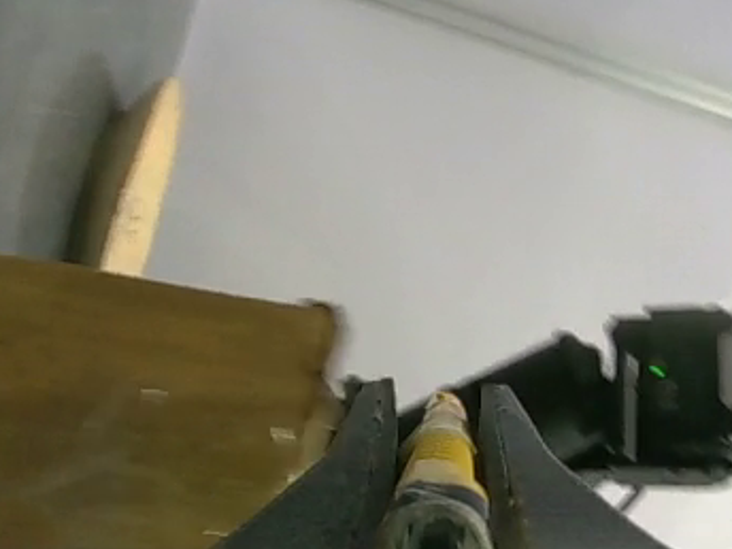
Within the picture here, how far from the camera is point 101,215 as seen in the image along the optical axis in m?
0.532

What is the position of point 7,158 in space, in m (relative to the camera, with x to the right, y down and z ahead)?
(-0.151, -0.049, 0.369)

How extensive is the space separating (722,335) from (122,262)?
469 mm

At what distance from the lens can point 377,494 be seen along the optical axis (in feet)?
0.310

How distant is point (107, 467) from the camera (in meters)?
0.196

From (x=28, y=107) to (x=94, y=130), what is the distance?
144mm

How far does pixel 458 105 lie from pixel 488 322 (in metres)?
0.231

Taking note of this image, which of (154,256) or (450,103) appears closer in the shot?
(154,256)

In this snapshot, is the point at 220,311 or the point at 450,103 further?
the point at 450,103

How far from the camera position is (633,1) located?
0.778 meters

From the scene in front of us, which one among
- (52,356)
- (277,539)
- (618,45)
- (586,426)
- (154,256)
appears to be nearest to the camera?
(277,539)

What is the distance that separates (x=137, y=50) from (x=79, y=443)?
1.470ft

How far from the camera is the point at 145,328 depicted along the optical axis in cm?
21.0

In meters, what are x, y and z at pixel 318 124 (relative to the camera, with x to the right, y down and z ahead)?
(-0.046, -0.151, 0.848)

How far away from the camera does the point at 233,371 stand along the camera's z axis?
209mm

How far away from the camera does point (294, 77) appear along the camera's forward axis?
0.850 m

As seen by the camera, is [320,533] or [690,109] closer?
[320,533]

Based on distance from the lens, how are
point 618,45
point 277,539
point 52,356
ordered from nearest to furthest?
point 277,539 < point 52,356 < point 618,45

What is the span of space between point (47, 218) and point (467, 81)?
53.0cm

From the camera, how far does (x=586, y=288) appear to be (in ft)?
2.868

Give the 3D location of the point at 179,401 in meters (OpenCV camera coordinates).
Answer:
(-0.044, 0.030, 0.204)

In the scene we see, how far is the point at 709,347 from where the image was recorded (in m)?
0.375

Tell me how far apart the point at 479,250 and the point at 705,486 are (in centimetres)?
49.2
